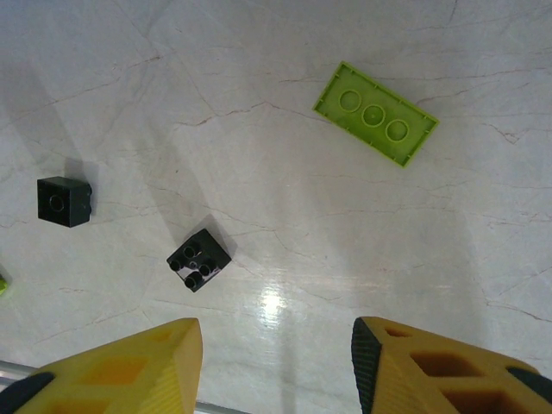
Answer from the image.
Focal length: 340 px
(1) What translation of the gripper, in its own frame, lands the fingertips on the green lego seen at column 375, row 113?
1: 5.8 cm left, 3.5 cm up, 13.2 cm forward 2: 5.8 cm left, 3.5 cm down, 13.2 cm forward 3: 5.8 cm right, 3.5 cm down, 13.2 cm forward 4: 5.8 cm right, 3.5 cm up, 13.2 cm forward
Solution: 4
